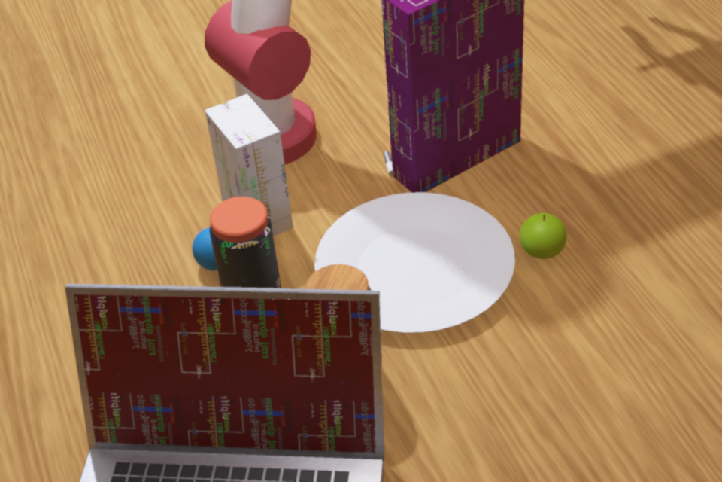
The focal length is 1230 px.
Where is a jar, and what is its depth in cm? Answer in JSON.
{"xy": [244, 244], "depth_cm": 144.6}
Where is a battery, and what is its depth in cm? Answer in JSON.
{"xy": [388, 162], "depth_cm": 173.1}
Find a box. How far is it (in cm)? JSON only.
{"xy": [250, 158], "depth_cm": 154.7}
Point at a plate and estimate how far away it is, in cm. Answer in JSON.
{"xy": [423, 257], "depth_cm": 159.5}
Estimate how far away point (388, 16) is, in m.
1.529
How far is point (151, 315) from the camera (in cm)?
131.1
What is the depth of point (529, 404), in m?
1.414
